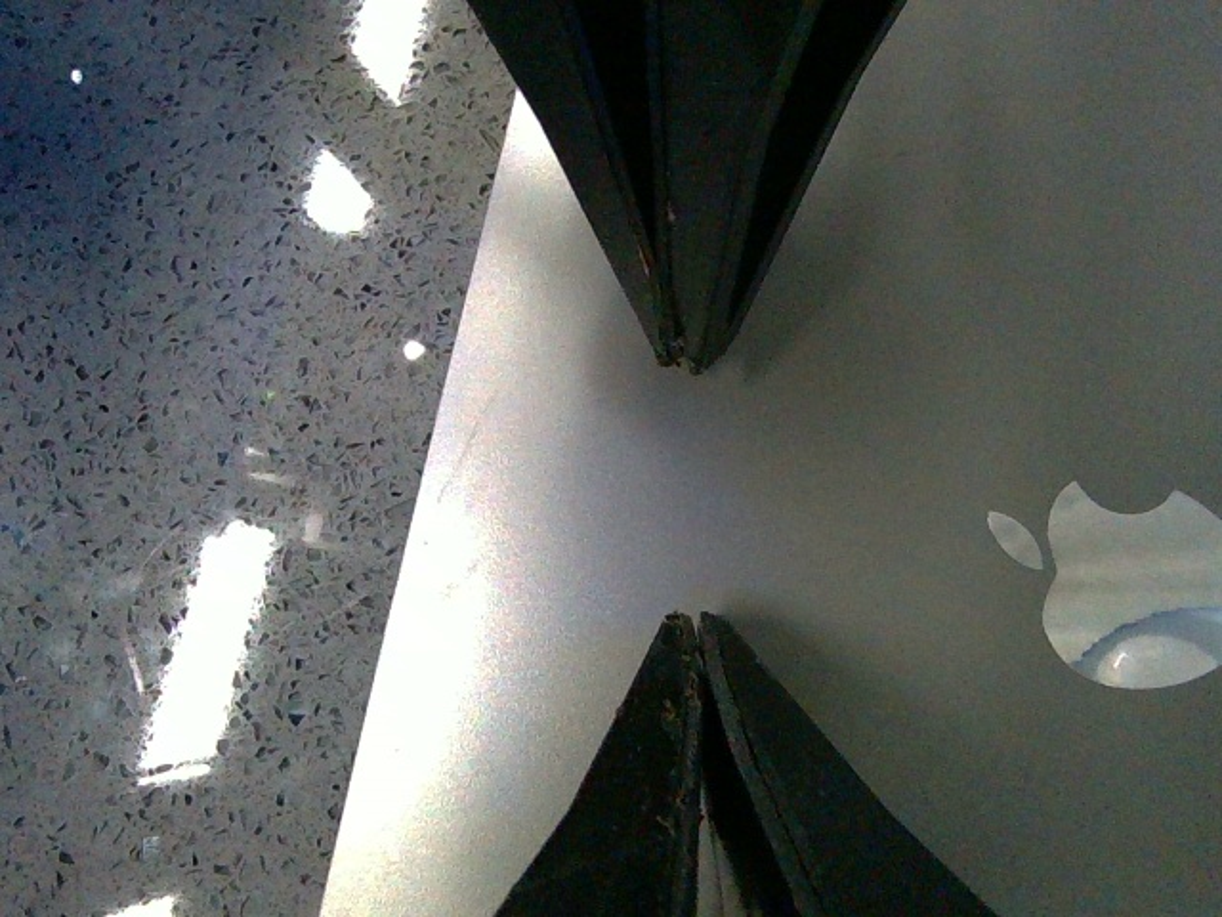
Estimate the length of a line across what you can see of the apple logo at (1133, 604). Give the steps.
True span: about 2.5 cm
Opposite edges: (1129, 686), (1139, 513)
Apparent span = sqrt((1139 - 1129)^2 + (686 - 513)^2) = 173 px
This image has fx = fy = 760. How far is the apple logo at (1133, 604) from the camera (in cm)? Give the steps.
Distance from the camera = focal length * true span / apparent span = 760 * 2.5 / 173 = 11.0 cm
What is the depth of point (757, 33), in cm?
6.7
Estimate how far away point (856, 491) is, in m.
0.111
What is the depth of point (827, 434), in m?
0.113
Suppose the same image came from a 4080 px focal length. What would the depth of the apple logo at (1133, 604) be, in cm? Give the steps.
Distance from the camera = focal length * true span / apparent span = 4080 * 2.5 / 173 = 59.0 cm
